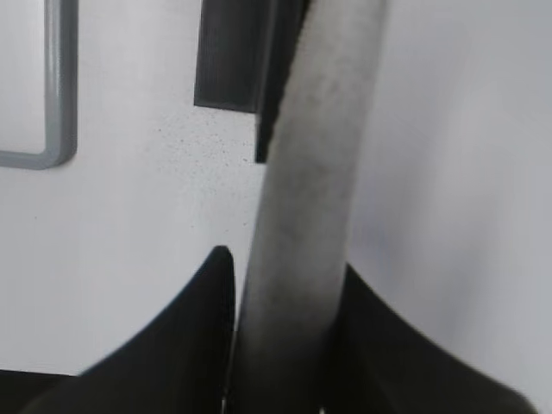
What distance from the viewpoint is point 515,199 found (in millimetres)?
225

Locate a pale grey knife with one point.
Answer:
[315, 172]

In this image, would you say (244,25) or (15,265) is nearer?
(244,25)

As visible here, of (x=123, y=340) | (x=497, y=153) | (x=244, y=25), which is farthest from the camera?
(x=123, y=340)

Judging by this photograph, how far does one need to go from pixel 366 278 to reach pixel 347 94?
18.2 cm

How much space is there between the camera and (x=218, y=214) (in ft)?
0.723

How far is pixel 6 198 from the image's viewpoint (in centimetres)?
21.2

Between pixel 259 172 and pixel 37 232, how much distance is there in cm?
11.7

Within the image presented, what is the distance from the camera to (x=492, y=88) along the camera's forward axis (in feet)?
0.680

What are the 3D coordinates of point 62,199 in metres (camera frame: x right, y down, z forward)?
(-0.108, 0.004, 0.214)

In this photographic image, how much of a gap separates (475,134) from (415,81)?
0.139ft

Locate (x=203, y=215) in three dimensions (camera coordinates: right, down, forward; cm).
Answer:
(-3.9, 1.3, 22.0)

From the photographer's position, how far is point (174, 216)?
0.720 ft

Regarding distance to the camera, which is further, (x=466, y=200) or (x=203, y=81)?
(x=466, y=200)

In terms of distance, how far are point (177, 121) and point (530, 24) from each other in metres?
0.172

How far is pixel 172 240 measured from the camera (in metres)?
0.223

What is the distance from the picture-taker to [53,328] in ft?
0.772

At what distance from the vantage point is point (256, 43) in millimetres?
194
